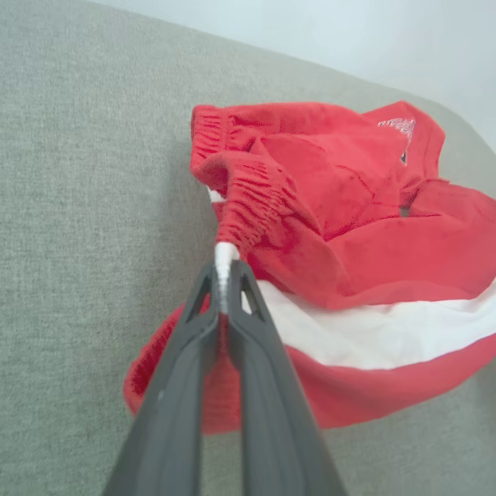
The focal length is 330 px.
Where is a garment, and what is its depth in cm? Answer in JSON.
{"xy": [342, 228], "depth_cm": 22.6}
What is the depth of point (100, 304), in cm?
15.7
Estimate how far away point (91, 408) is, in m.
0.14
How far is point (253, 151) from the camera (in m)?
0.19
